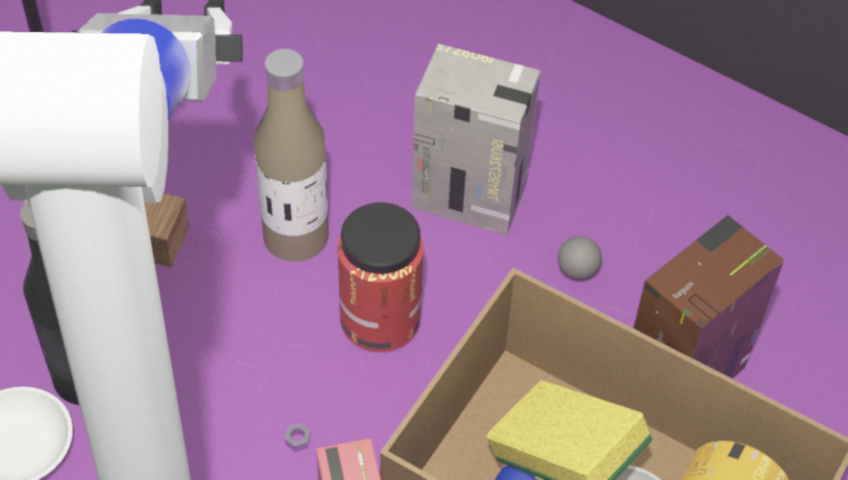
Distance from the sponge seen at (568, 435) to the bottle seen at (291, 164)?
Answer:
~1.1 feet
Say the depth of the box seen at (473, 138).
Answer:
~4.4 feet
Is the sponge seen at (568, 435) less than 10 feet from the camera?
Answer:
yes
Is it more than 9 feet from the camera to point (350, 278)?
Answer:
no
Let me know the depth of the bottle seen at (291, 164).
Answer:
~4.2 feet
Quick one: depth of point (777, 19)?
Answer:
~4.8 feet
